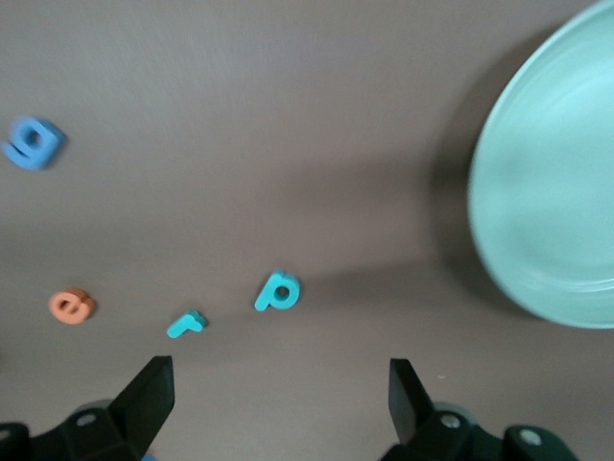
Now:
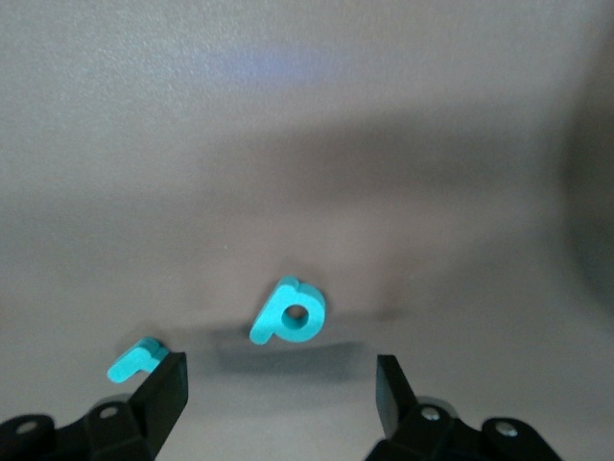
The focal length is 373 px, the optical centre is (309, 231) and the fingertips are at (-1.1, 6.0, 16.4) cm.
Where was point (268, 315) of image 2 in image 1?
[265, 293]
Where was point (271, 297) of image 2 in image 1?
[267, 282]
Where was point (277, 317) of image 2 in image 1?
[271, 294]
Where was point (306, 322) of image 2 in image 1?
[288, 296]
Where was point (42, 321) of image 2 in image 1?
[126, 300]
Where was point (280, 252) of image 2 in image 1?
[273, 254]
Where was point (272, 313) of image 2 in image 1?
[268, 292]
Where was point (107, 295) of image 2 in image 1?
[168, 283]
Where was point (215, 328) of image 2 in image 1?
[234, 302]
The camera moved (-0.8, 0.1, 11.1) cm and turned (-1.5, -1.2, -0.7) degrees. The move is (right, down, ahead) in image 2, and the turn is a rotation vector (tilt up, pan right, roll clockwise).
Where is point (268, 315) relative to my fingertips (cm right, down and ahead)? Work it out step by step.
In image 1: (265, 293)
Lens distortion: small
With the camera's turn undone = (265, 293) rotated by (1.5, 1.2, 0.7) degrees = (272, 282)
Shift in y = 282 - 315 = -33 px
Pixels from centre = 282 - 231 = 51 px
Depth = (focal length · move down - pixels from centre · move ahead) / shift = (373 · 0.1 - 51 · 11.1) / (-33) = (37.3 - 566.1) / (-33) = -528.8 / (-33) = 16.0 cm
Right of the camera = (x - centre x) · depth / focal length = (268 - 309) · 16.0 / 373 = -1.8 cm
Down from the camera = (y - centre y) · depth / focal length = (315 - 231) · 16.0 / 373 = 3.6 cm
Offset = (right, down, depth) - fingertips = (-1.8, 3.6, 16.0) - (-1.1, 6.0, 16.4) = (-0.7, -2.4, -0.4) cm
Between the fingers? no
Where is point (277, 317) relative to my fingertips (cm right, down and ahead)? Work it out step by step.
In image 1: (271, 294)
Lens distortion: small
With the camera's turn undone = (271, 294) rotated by (1.5, 1.2, 0.7) degrees = (278, 283)
Shift in y = 283 - 317 = -34 px
Pixels from centre = 283 - 231 = 52 px
Depth = (focal length · move down - pixels from centre · move ahead) / shift = (373 · 0.1 - 52 · 11.1) / (-34) = (37.3 - 577.2) / (-34) = -539.9 / (-34) = 15.9 cm
Right of the camera = (x - centre x) · depth / focal length = (277 - 309) · 15.9 / 373 = -1.4 cm
Down from the camera = (y - centre y) · depth / focal length = (317 - 231) · 15.9 / 373 = 3.7 cm
Offset = (right, down, depth) - fingertips = (-1.4, 3.7, 15.9) - (-1.1, 6.0, 16.4) = (-0.3, -2.3, -0.5) cm
Between the fingers? no
